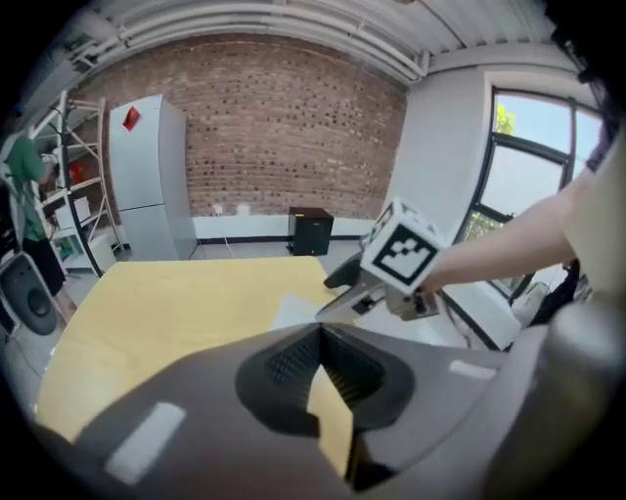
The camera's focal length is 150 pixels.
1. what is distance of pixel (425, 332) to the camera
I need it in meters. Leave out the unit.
0.978
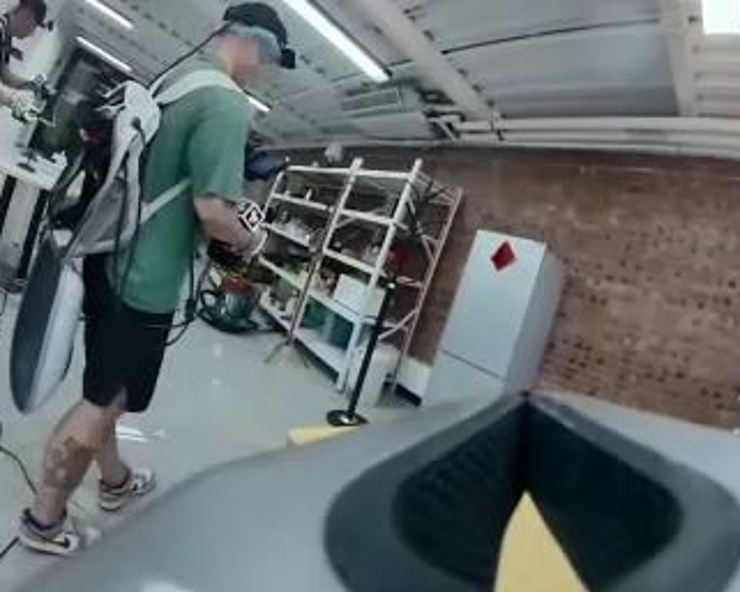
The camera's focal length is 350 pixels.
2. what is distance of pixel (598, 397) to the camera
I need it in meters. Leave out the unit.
1.914
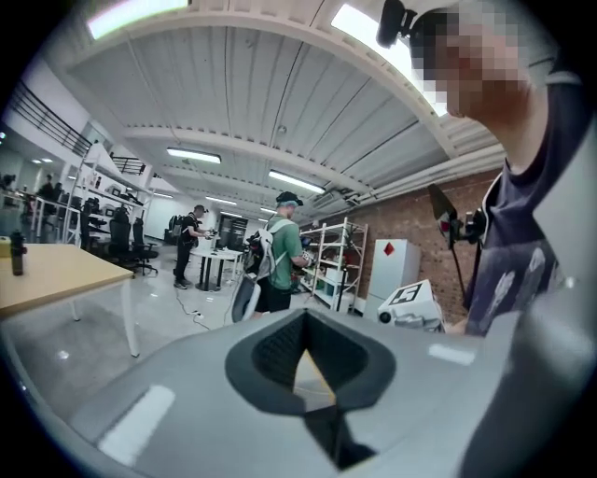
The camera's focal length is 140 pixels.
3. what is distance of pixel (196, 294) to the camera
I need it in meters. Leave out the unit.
2.075
